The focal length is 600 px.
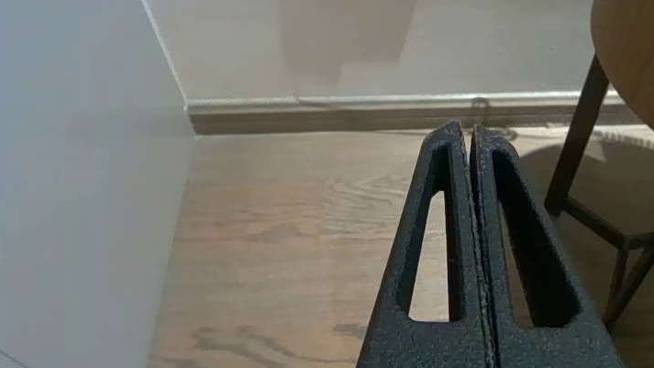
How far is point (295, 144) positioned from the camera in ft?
3.65

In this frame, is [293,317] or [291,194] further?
[291,194]

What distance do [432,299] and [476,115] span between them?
349 mm

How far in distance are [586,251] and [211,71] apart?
672 mm

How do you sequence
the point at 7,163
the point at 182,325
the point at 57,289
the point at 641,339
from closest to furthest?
the point at 7,163
the point at 57,289
the point at 641,339
the point at 182,325

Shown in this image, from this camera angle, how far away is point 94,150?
2.494 feet

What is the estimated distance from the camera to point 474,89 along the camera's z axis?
101.2 centimetres

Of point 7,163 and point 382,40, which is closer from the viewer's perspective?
point 7,163

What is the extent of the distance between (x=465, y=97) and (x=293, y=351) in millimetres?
513

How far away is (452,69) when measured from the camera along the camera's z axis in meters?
0.97

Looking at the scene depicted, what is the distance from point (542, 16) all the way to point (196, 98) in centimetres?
59.6

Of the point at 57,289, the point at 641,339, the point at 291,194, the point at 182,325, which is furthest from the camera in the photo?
the point at 291,194

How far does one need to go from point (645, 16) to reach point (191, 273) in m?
0.76

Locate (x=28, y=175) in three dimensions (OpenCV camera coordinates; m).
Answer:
(-0.289, -0.009, 0.636)

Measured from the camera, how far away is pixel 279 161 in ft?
3.58

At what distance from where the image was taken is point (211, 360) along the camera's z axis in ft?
2.92

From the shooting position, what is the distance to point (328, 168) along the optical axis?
1071 mm

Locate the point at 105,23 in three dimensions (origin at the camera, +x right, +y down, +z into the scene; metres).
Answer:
(-0.272, -0.202, 0.786)

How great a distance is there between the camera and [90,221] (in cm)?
75.7

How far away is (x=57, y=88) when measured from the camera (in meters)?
0.68

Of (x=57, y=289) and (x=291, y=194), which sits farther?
(x=291, y=194)

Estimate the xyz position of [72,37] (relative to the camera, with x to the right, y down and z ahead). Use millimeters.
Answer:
(-281, -165, 711)

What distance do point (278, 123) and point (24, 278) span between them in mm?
553
